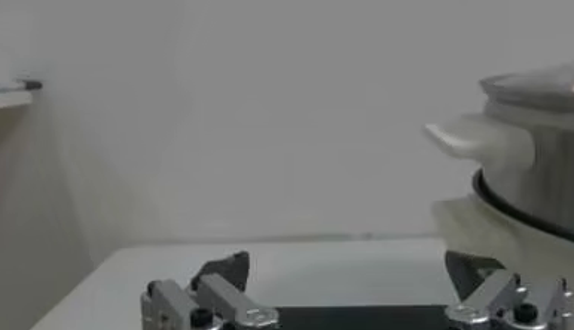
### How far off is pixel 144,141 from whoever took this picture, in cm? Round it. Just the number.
65

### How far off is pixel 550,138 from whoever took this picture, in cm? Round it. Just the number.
24

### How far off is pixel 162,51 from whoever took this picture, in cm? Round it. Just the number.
62

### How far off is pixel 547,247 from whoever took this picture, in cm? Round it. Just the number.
25

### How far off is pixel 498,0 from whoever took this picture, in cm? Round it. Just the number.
56

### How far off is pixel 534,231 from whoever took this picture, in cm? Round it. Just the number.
25

